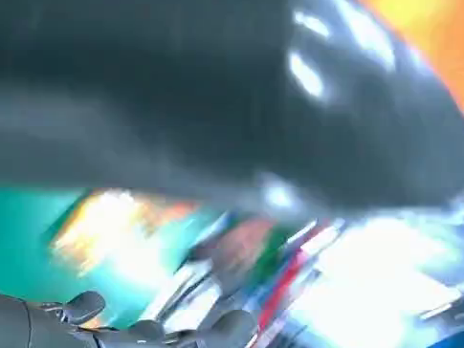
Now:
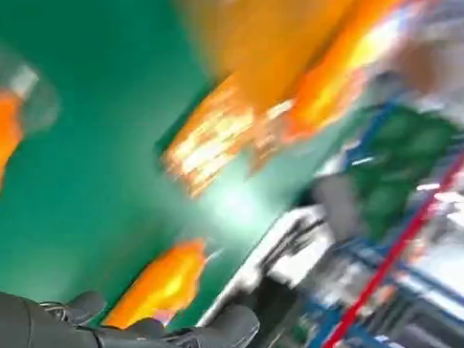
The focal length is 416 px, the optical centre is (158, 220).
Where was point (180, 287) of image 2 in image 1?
out of view
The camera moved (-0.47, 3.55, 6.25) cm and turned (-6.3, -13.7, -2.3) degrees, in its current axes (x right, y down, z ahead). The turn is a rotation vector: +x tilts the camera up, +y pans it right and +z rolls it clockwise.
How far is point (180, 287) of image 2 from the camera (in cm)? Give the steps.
Same point in image 1: out of view, so can't triangulate
Depth ≈ 54.3 cm
